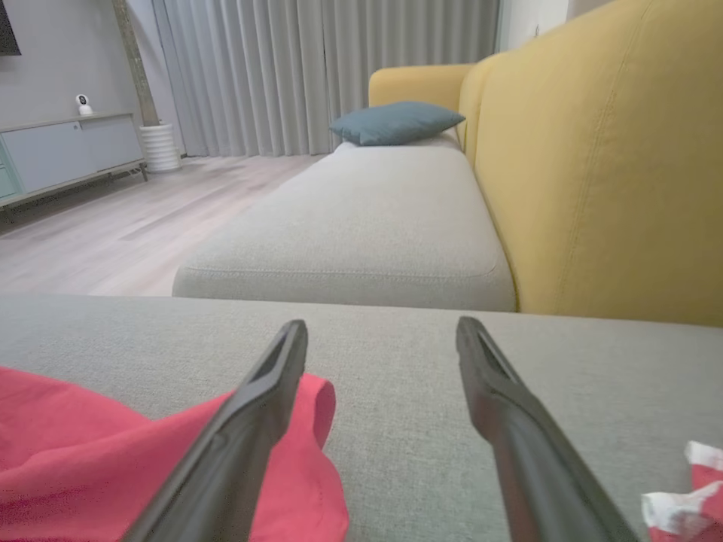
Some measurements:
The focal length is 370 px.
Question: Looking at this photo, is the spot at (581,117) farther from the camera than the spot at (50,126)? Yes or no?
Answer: No.

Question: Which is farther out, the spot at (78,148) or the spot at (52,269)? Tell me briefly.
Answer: The spot at (78,148).

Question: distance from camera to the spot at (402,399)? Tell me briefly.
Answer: 0.25 m, roughly.

